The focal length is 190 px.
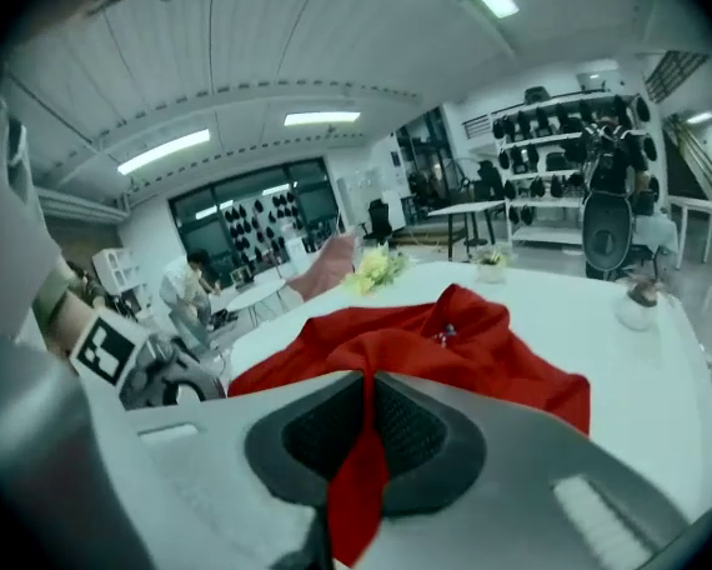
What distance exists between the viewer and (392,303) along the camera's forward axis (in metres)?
0.41

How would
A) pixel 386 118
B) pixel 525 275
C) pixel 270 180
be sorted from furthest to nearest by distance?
pixel 270 180 > pixel 386 118 > pixel 525 275

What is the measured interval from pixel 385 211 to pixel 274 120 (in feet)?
8.71

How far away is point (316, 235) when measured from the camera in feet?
14.64

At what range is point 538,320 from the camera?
21.6 centimetres

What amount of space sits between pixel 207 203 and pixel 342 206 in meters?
3.00

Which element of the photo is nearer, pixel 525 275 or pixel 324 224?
pixel 525 275

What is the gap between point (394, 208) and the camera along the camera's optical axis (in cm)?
444.8

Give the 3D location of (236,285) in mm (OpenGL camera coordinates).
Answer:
(-2381, -22, -3459)

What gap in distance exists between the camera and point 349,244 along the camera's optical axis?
1.67 metres

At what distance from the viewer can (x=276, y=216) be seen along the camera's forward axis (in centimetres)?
394.4

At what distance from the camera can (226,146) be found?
251.9 centimetres

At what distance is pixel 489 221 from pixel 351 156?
146.20 inches

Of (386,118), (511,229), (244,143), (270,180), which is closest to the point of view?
(511,229)

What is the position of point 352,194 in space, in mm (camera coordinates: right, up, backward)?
(-84, 2008, -3936)

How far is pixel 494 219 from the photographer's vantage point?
131.85 inches

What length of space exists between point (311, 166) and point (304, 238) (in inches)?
70.90

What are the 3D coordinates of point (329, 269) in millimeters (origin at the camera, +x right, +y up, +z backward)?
(-233, 134, -1620)

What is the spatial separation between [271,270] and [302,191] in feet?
6.50

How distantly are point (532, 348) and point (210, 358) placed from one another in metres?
2.97

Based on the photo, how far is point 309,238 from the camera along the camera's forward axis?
4.38 metres

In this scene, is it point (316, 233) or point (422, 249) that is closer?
point (422, 249)

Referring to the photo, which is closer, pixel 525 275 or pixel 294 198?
pixel 525 275
